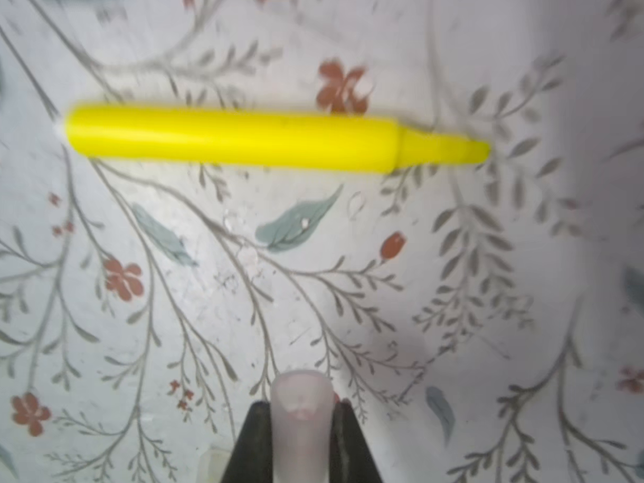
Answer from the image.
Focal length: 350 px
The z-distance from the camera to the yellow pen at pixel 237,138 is 10.0 centimetres.
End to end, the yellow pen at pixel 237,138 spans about 12.1 centimetres.
